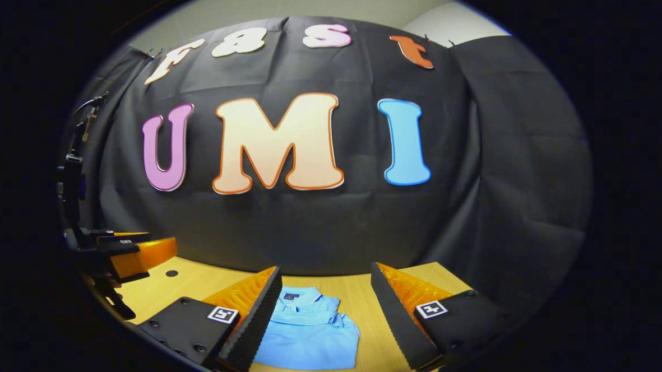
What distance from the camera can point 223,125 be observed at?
16.90 inches

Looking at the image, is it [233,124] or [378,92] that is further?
[378,92]

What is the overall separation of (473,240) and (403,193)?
51.4 cm

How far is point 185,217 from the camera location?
43.9 centimetres

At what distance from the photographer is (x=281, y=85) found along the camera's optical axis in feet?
1.55

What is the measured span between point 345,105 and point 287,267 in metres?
0.60

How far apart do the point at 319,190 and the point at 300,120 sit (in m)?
0.23

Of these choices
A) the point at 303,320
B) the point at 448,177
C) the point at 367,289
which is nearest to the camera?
the point at 303,320

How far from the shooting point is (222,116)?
0.43 m

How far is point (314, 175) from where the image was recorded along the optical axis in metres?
0.48

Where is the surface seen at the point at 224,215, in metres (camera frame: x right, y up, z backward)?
(-0.311, -0.097, -0.452)

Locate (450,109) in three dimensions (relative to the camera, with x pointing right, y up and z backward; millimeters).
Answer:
(495, 359, -549)

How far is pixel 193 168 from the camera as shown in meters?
0.42

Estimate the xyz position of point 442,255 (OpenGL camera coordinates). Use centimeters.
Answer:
(46.2, -32.1, -57.9)

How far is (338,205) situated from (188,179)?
18.73 inches

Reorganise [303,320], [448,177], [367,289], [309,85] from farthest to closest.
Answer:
[448,177]
[309,85]
[367,289]
[303,320]

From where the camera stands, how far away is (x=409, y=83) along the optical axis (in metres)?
0.53

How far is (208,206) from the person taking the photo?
44.3cm

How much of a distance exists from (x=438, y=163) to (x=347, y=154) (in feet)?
1.05

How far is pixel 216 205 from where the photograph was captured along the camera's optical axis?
0.45 meters

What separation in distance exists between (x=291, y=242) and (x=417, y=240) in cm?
42.3
